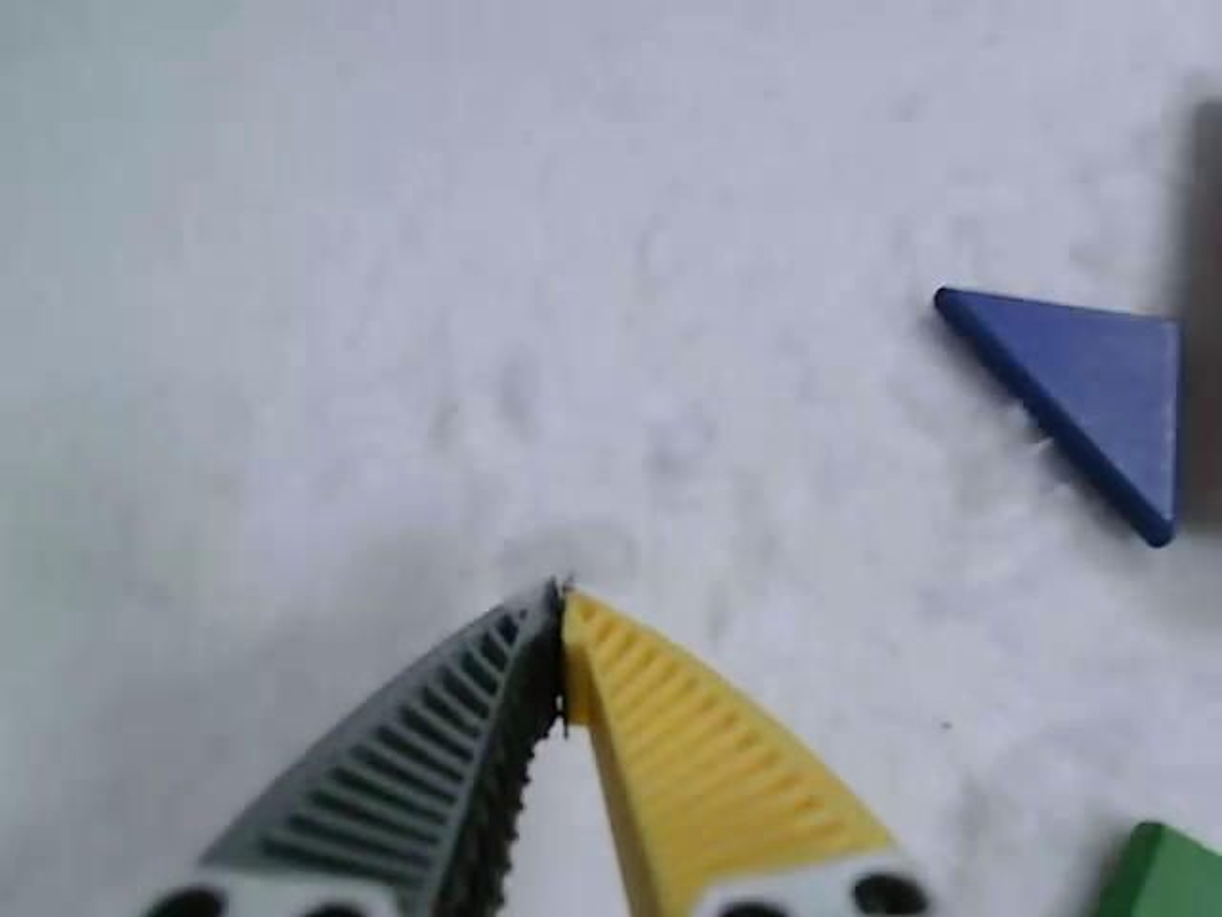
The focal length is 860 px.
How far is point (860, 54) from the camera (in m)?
0.211
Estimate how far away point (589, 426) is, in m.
0.181
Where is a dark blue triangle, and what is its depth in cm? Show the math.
Location: (1093, 373)
Endpoints: (1042, 425), (1160, 319)
Size in the image = sqrt((1160 - 1042)**2 + (425 - 319)**2) = 159 px
True size ~ 3.2 cm
Depth = focal length * true size / size in the image = 860 * 3.2 / 159 = 17.3 cm
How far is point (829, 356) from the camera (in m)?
0.183
